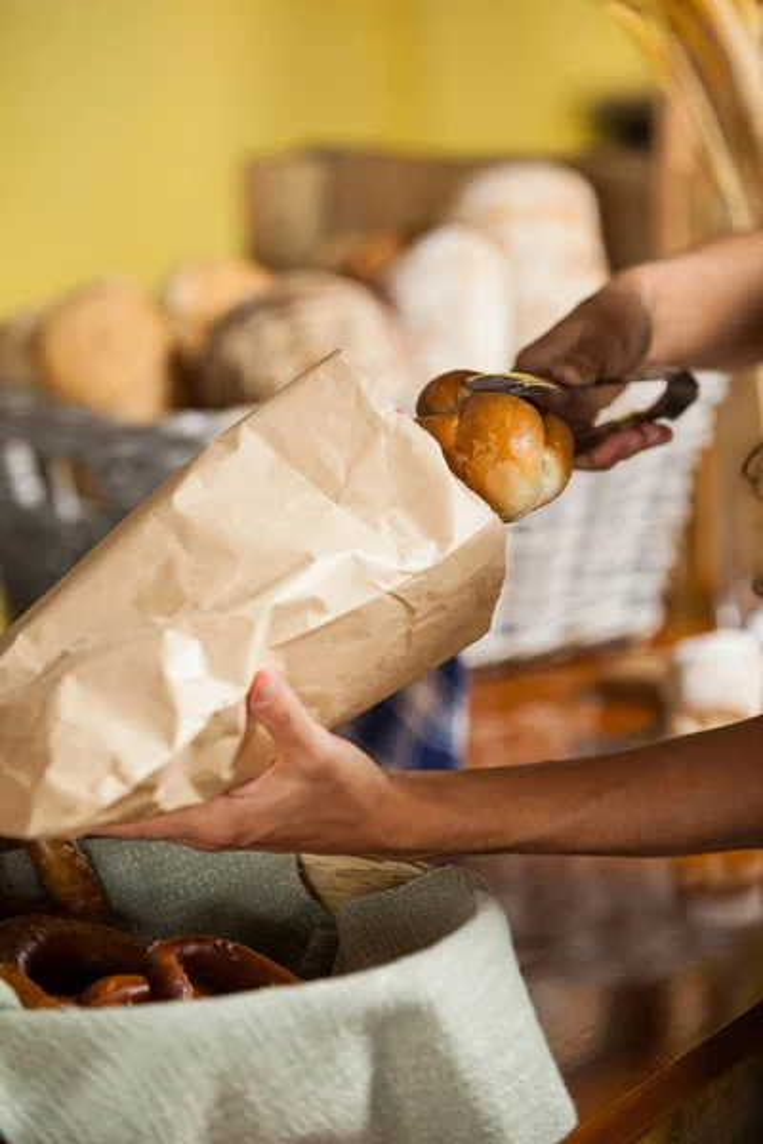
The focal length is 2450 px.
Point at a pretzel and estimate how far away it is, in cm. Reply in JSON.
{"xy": [210, 967], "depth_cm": 140.4}
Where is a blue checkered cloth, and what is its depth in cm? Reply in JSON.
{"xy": [418, 723], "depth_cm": 195.8}
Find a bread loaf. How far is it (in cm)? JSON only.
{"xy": [302, 340], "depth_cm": 214.4}
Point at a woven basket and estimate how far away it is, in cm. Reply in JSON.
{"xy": [601, 546], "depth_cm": 224.8}
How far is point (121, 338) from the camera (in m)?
2.273
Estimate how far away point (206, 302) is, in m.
2.407
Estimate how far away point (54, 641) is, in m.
1.333
